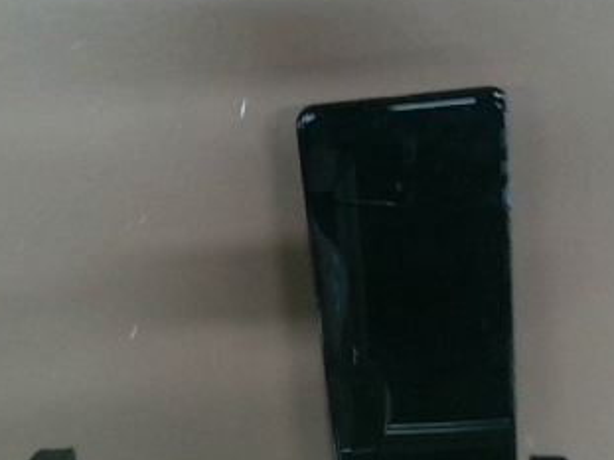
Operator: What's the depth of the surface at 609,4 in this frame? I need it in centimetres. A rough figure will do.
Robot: Approximately 25 cm
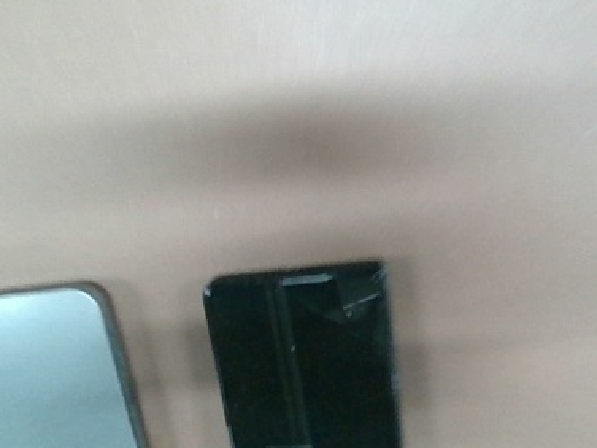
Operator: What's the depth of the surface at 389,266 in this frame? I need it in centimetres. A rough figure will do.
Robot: Approximately 23 cm
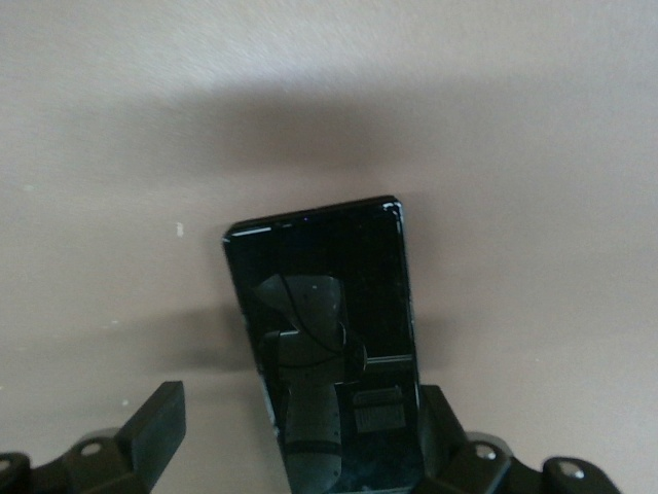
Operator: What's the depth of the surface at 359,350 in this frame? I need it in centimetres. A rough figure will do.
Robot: Approximately 17 cm
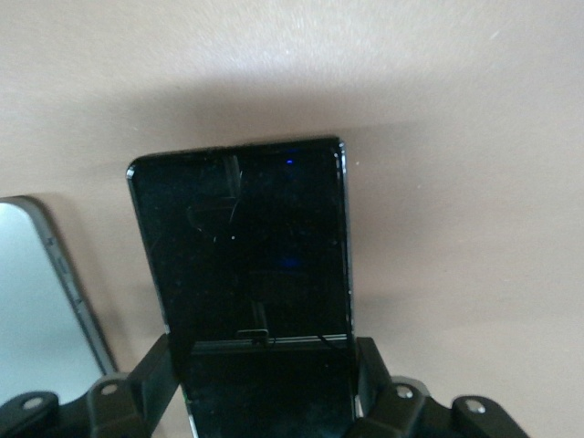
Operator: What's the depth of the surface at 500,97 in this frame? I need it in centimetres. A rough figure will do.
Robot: Approximately 14 cm
